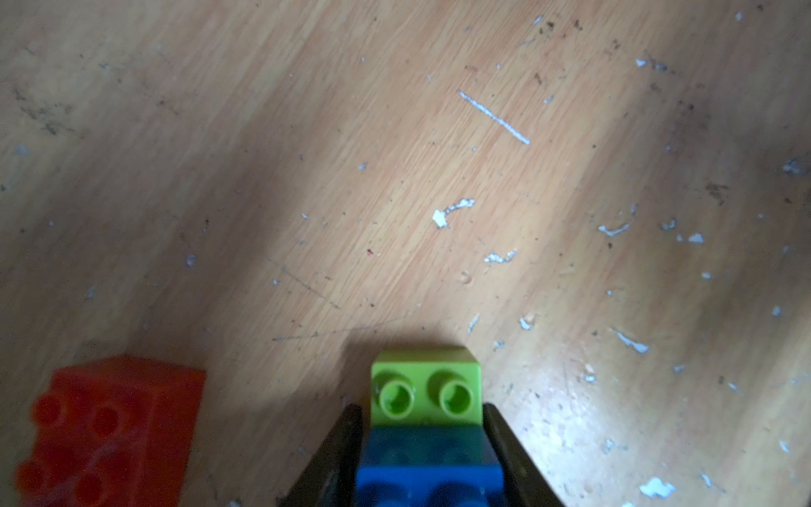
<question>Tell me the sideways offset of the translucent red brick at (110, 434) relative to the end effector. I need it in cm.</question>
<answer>8.3 left</answer>
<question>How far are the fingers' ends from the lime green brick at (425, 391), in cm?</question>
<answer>2.4</answer>
